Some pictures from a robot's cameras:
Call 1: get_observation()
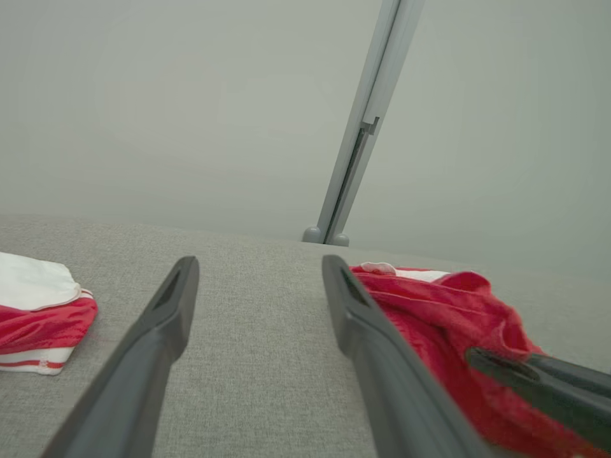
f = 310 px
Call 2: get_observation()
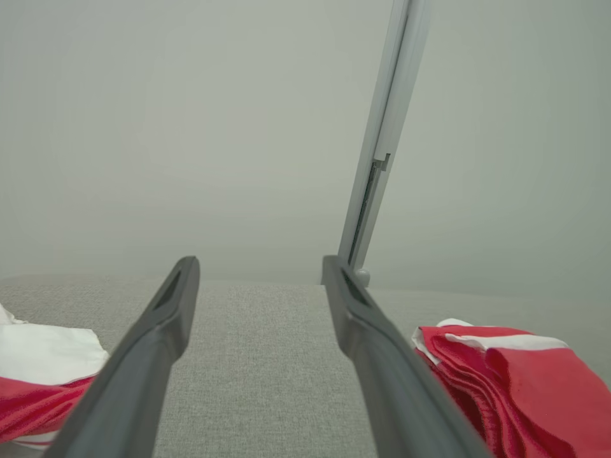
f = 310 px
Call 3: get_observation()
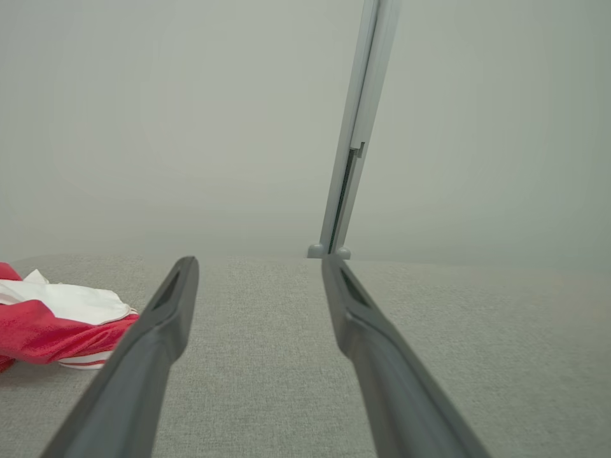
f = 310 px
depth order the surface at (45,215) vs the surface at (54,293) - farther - The surface at (45,215)
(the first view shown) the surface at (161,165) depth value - 63.1 centimeters
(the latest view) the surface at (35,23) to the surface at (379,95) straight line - 68.7 centimeters
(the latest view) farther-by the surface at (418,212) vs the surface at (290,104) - 14.5 centimeters
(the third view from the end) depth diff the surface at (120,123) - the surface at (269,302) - 30.0 centimeters
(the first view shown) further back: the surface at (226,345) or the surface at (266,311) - The surface at (266,311)
